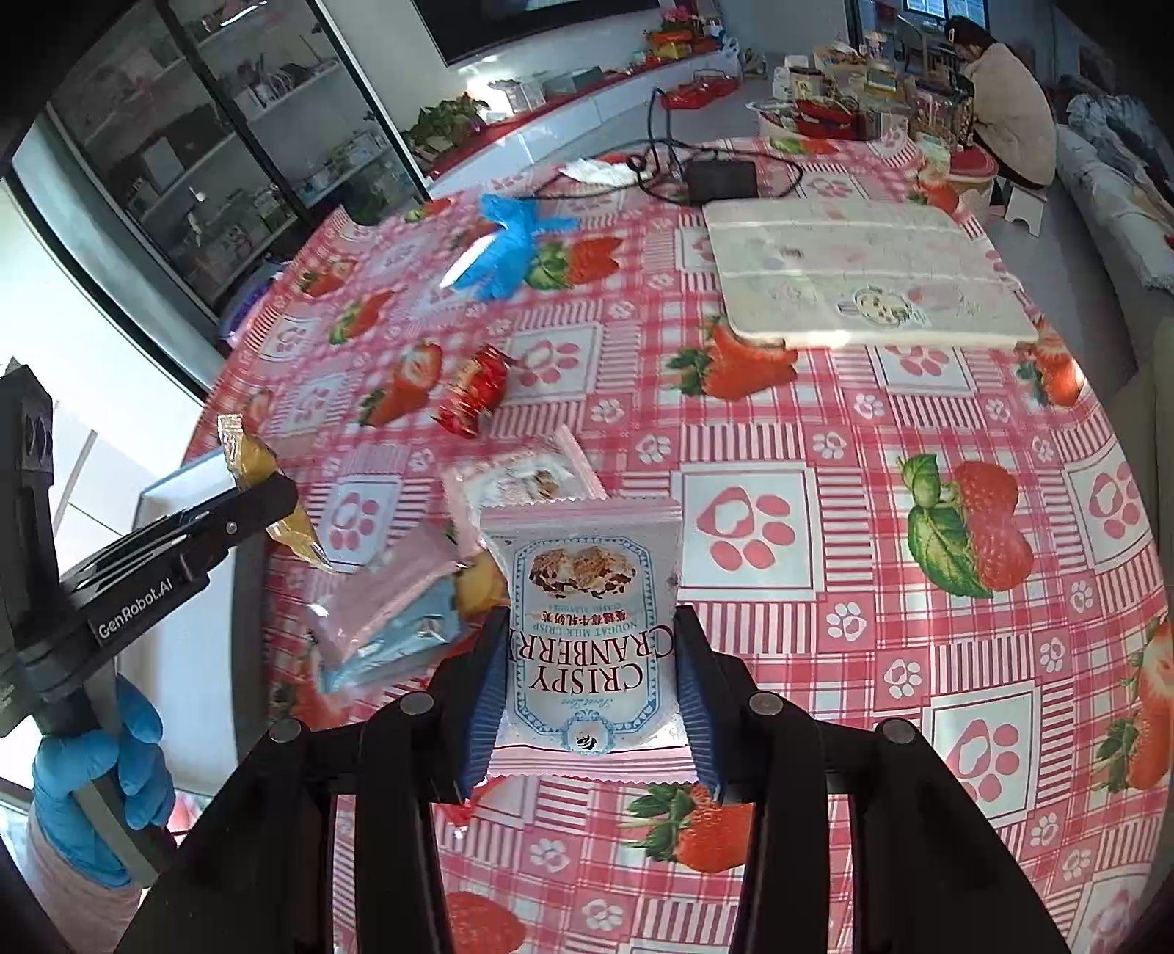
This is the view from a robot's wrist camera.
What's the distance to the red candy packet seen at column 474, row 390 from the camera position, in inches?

10.5 inches.

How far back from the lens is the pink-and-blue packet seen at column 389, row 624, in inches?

Roughly 8.0 inches from the viewpoint.

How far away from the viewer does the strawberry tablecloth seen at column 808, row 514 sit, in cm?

Maybe 20.1 centimetres.

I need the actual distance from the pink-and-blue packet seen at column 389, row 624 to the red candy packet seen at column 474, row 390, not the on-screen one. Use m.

Around 0.147 metres.

